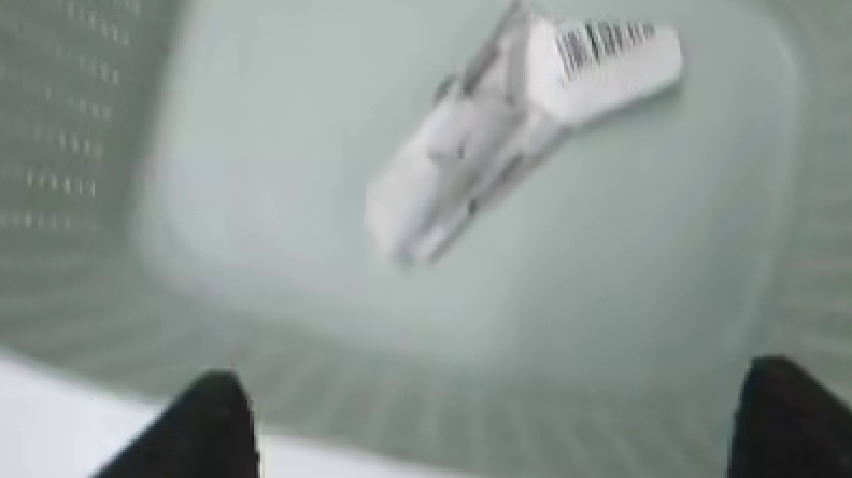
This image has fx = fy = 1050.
**Question:** Is the waste paper at column 508, row 121 within 3 cm of the gripper's line of approach? (Y/N)
**Answer:** Y

